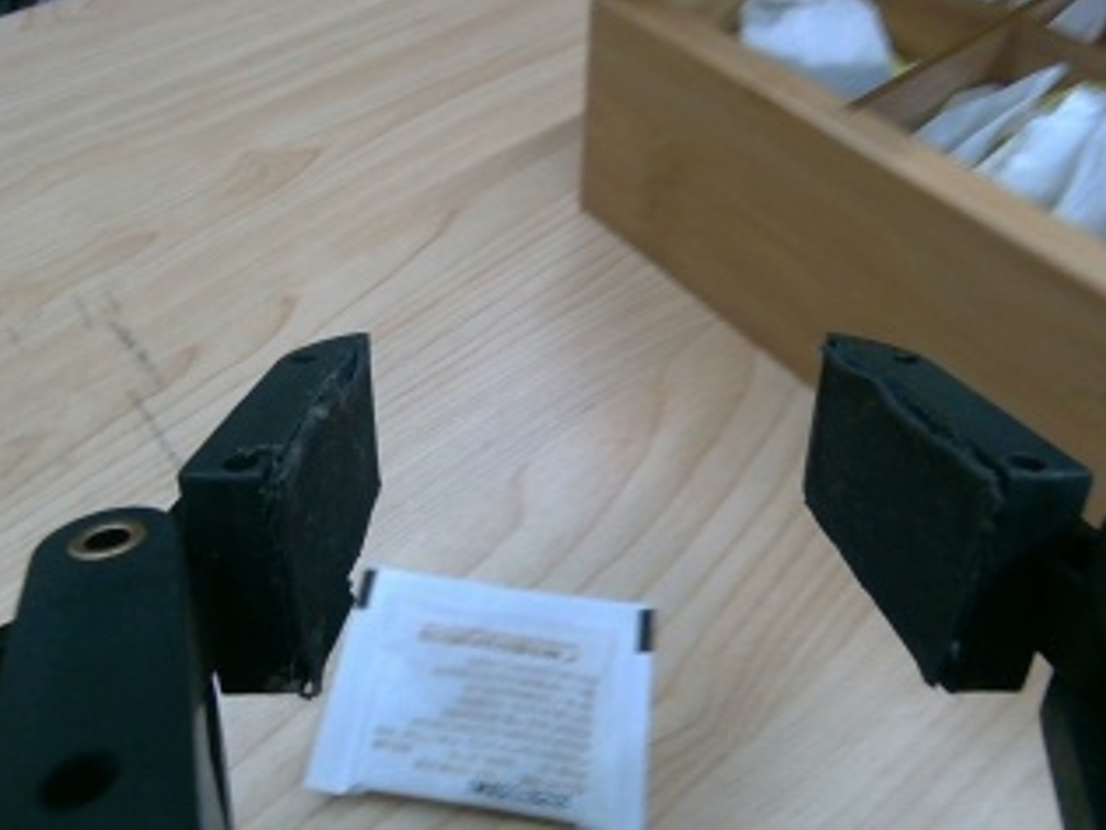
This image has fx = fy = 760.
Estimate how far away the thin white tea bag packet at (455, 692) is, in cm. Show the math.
Actual size: about 6.8 cm
Endpoints: (337, 677), (646, 718)
Size in pixels = sqrt((646 - 337)^2 + (718 - 677)^2) = 312 px
Depth = focal length * actual size / size in pixels = 760 * 6.8 / 312 = 16.6 cm
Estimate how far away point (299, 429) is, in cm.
8.1
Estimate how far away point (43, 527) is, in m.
0.188
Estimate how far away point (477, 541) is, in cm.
18.7
